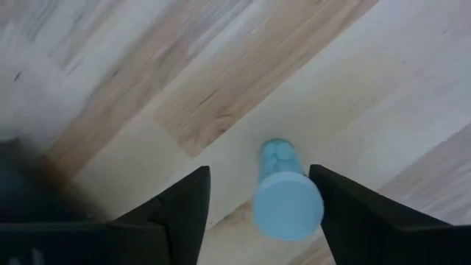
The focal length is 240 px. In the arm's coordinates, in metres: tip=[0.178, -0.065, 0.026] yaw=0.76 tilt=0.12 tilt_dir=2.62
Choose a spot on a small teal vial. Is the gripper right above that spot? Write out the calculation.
Small teal vial: at (285, 193)
Where the gripper would land: (259, 176)
Offset right in the picture ~ 0.008 m
Offset up in the picture ~ 0.002 m
Picture right, in the arm's axes = (cos(yaw), sin(yaw)) = (cos(0.76), sin(0.76)) = (0.725, 0.689)
Picture up, in the arm's axes = (-sin(yaw), cos(yaw)) = (-0.689, 0.725)
Move = offset right * picture right + offset up * picture up = 0.008 * (0.725, 0.689) + 0.002 * (-0.689, 0.725) = (0.004, 0.007) m
New position = tip + move = (0.178, -0.065) + (0.004, 0.007) = (0.182, -0.058) m
Distance to move = sqrt(0.004**2 + 0.007**2) = 0.008 m
Lined up (within 0.02 m)? 0.008 < 0.02, so yes
